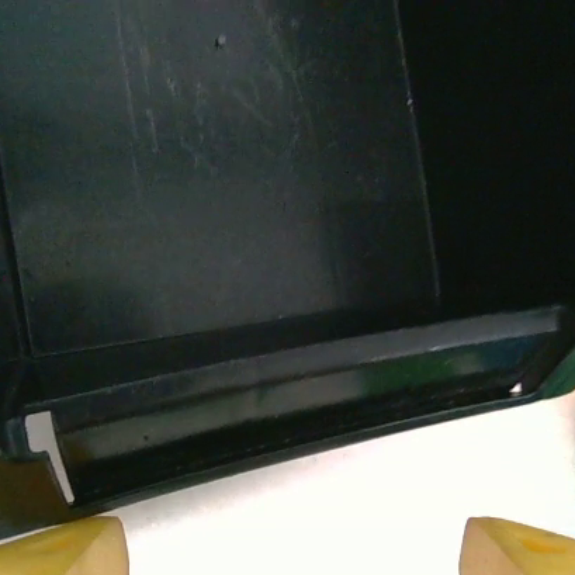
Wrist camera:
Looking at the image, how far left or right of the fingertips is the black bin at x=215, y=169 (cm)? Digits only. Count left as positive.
+1.7

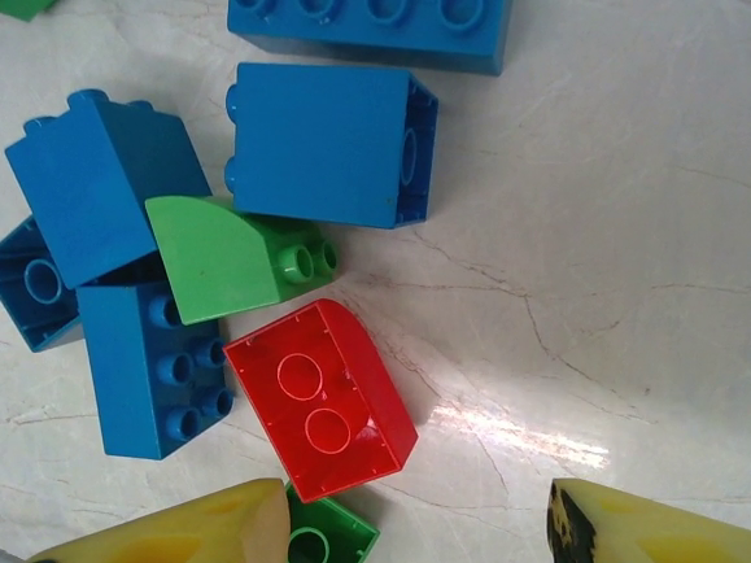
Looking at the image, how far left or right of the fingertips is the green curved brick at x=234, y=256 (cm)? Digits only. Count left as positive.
+4.3

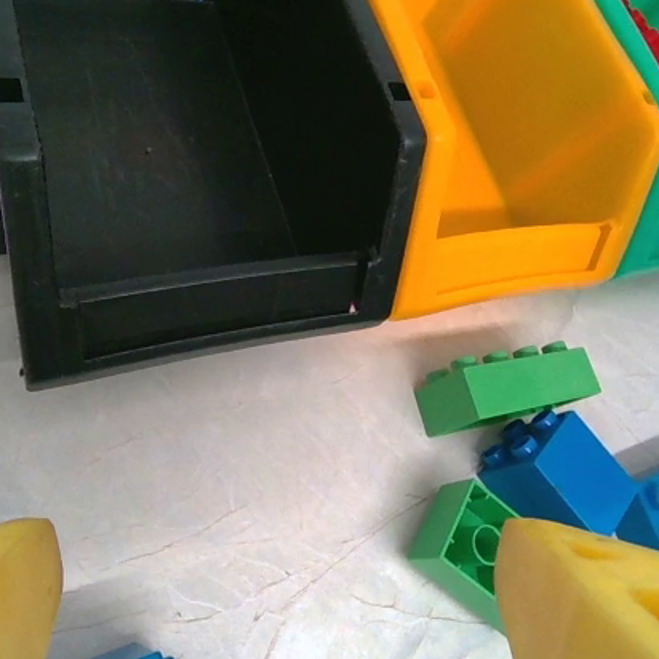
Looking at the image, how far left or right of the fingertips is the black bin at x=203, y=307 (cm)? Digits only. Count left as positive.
+2.1

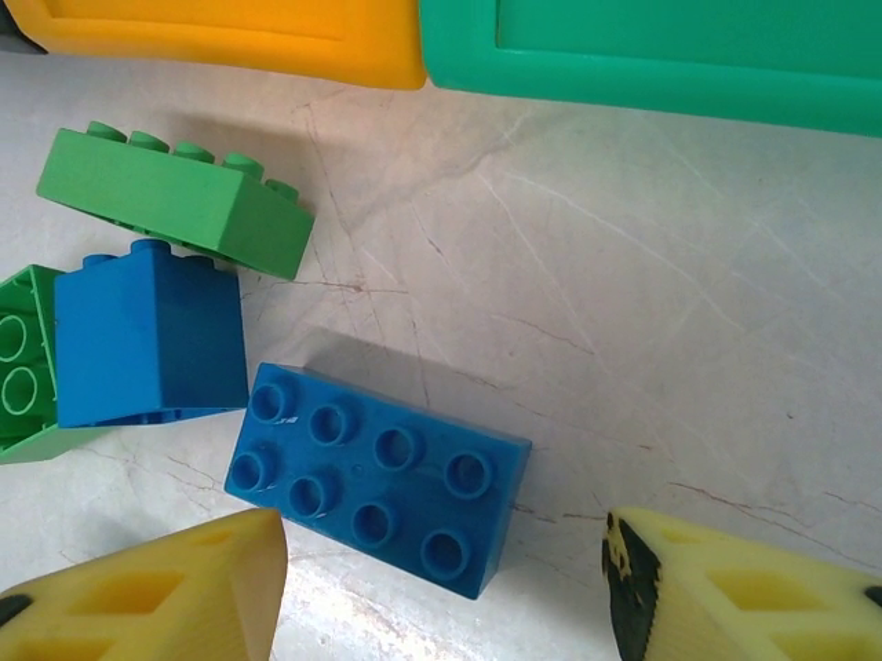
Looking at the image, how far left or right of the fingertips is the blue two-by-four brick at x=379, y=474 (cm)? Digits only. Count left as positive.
+1.3

